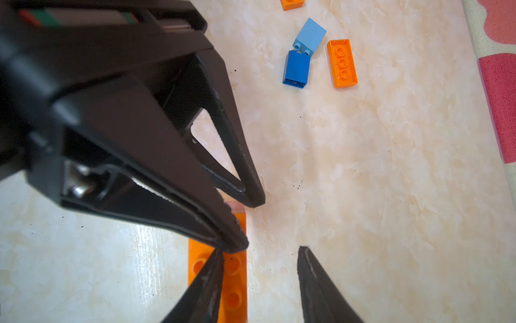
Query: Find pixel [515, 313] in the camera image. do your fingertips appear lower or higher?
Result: higher
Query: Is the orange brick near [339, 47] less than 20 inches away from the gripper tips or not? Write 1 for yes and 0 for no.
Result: 1
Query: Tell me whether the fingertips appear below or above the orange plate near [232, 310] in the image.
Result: above
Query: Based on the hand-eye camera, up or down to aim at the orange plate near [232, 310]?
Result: down
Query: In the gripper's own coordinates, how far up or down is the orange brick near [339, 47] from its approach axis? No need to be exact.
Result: up 4 inches
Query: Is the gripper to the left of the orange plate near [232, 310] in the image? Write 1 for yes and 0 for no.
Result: 0
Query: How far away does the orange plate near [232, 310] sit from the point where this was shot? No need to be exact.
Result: 4 inches
